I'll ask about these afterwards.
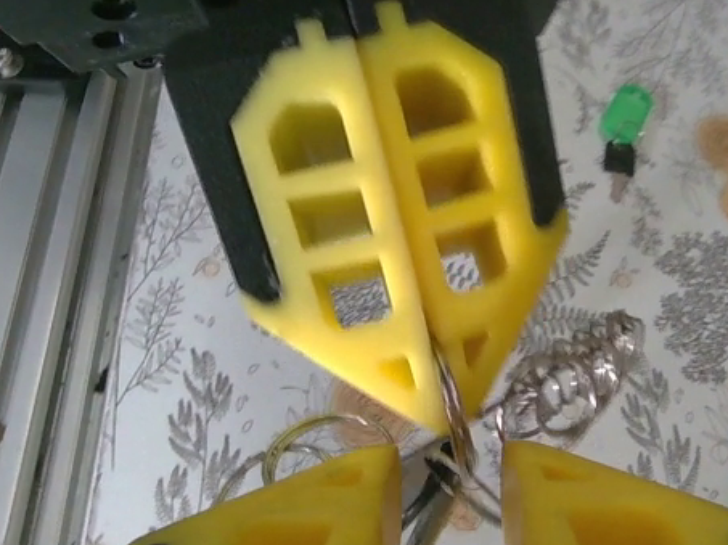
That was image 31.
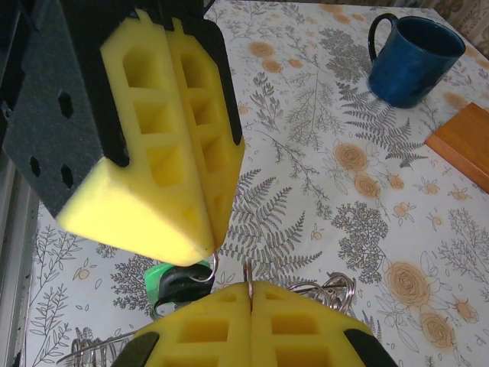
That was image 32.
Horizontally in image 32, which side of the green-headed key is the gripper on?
right
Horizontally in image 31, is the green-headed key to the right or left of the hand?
right
